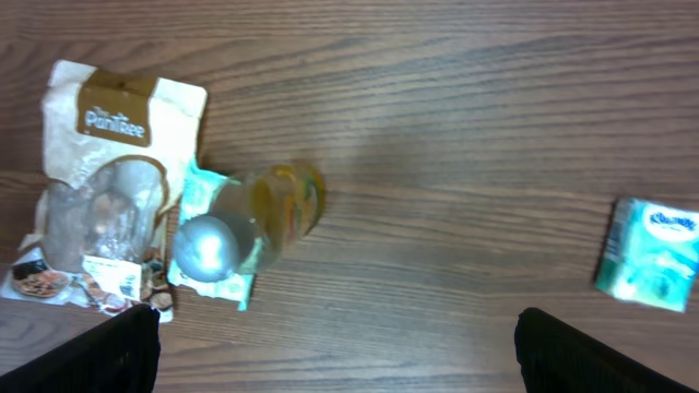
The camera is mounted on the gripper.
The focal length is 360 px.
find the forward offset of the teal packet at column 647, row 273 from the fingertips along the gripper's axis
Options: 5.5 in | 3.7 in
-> 5.5 in
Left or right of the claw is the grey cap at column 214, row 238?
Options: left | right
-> left
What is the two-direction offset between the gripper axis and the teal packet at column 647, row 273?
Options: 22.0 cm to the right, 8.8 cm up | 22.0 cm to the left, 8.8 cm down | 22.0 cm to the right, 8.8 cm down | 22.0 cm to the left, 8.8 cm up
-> 22.0 cm to the right, 8.8 cm down
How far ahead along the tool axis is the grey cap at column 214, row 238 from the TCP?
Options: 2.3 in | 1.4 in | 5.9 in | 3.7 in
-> 2.3 in
